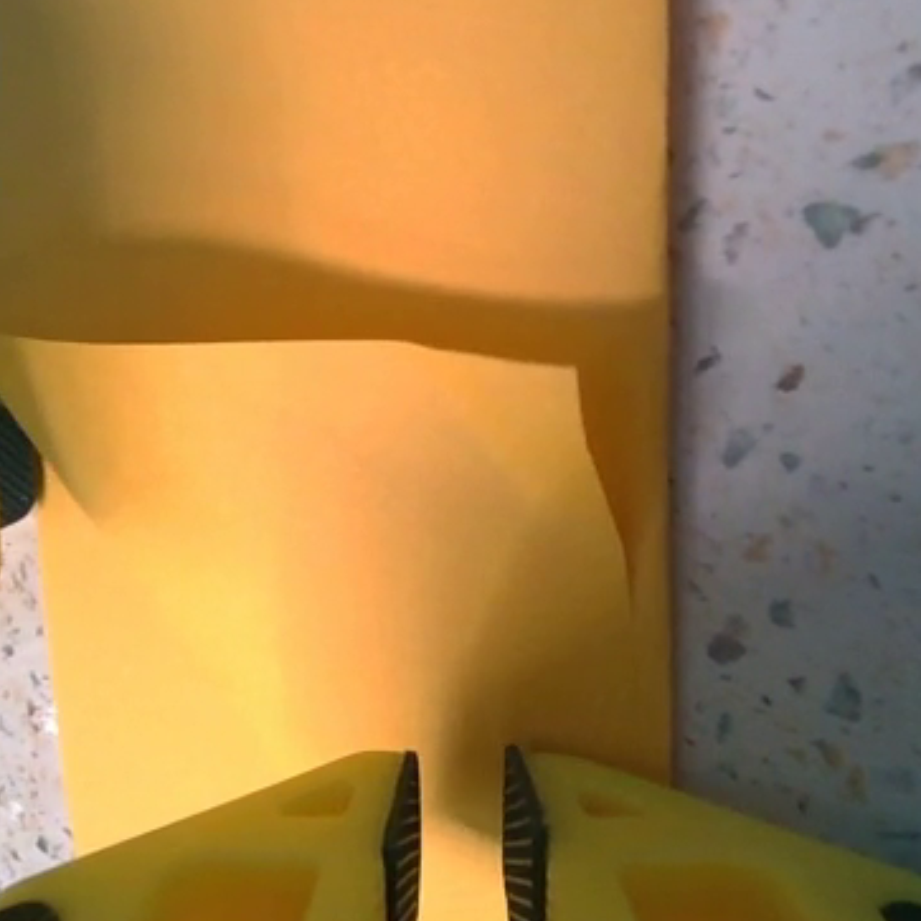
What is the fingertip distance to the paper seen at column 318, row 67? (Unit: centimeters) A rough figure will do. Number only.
7
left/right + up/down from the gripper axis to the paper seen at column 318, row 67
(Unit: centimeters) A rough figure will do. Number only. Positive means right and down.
-1, -6
